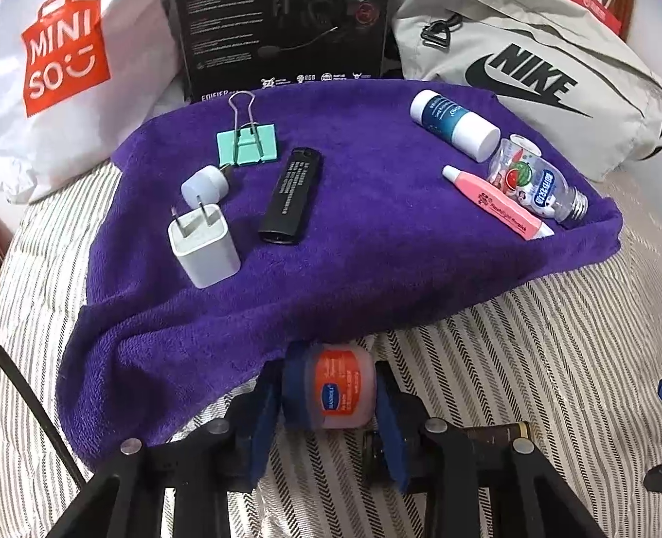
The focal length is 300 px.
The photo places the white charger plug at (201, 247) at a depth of 12.1 centimeters.
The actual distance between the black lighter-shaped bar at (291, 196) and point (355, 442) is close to 12.8 centimeters.
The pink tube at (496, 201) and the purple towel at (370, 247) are 9.3 centimeters apart.
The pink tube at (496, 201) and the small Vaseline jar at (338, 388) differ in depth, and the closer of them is the small Vaseline jar.
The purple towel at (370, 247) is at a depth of 15.6 centimeters.
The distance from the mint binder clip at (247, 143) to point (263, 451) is 18.7 centimeters.
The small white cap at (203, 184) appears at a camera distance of 15.7 centimeters.
